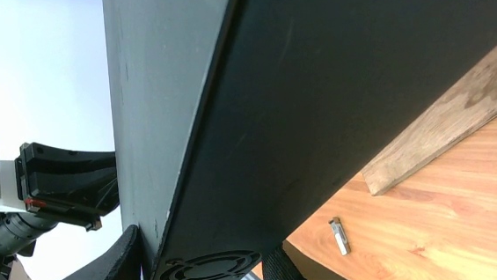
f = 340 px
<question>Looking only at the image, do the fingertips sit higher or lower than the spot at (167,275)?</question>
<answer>higher</answer>
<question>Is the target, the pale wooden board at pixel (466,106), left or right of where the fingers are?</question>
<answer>right</answer>
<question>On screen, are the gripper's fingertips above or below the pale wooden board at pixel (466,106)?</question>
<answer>below</answer>
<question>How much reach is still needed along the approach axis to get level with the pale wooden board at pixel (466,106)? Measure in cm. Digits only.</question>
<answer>16.9</answer>
